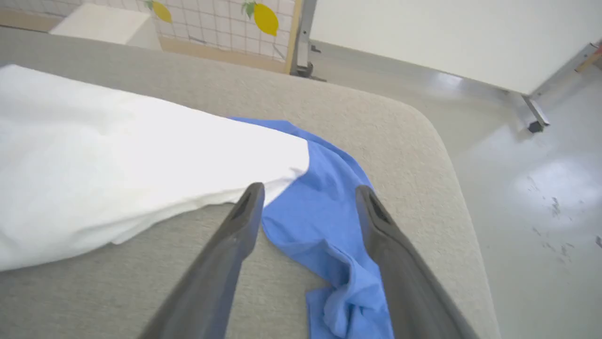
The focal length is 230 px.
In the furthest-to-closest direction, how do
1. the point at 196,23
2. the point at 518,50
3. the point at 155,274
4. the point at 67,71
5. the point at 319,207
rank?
1. the point at 518,50
2. the point at 196,23
3. the point at 67,71
4. the point at 319,207
5. the point at 155,274

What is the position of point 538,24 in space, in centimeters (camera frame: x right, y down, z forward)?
(87.2, -52.5, 79.4)

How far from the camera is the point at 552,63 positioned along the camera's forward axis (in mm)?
903

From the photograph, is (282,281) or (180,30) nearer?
(282,281)

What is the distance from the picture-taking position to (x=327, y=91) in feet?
1.22

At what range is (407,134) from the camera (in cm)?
36.4

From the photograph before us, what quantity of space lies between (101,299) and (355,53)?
1.10 m

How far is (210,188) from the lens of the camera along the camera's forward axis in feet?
0.71

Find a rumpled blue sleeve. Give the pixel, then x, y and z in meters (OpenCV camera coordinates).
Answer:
(329, 226), at (0.031, 0.061, 0.241)

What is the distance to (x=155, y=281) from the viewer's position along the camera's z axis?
0.19 m

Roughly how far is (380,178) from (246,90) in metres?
0.22

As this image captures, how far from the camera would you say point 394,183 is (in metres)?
0.30

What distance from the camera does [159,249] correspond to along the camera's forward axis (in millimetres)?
199

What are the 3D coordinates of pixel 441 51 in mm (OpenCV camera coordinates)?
(571, -472, 923)

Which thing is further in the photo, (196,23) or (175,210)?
(196,23)

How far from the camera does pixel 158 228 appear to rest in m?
0.21

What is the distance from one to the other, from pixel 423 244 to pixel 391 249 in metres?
0.23

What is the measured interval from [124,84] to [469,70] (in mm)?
1217
